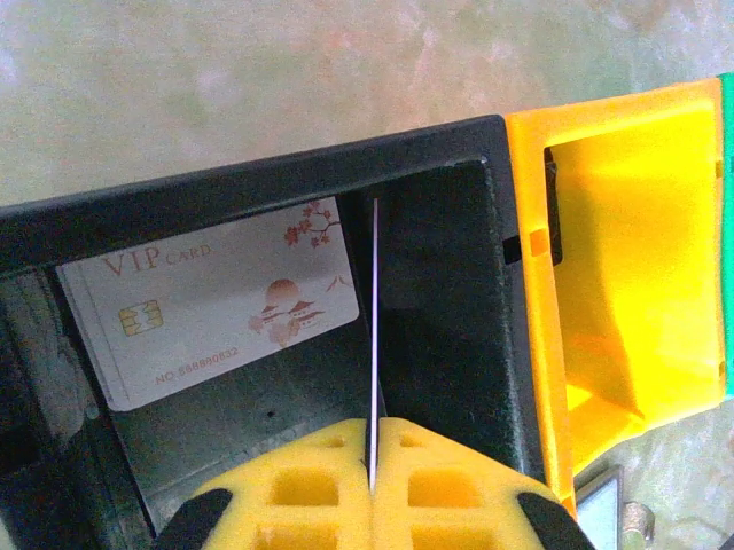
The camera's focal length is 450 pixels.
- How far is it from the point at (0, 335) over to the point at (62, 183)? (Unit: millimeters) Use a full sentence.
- Measured point to point, the point at (0, 335) and the point at (62, 183) are 83 mm apart.
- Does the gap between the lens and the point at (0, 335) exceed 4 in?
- No.
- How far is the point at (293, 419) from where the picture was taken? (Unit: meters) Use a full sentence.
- The depth of the point at (293, 419) is 0.173 m.
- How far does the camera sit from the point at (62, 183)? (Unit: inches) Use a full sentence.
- The z-distance from the camera to the point at (62, 183) is 5.2 in.
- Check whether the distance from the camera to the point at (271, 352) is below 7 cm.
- No.
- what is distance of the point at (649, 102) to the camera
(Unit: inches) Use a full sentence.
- From the lens, the point at (649, 102) is about 5.9 in away.
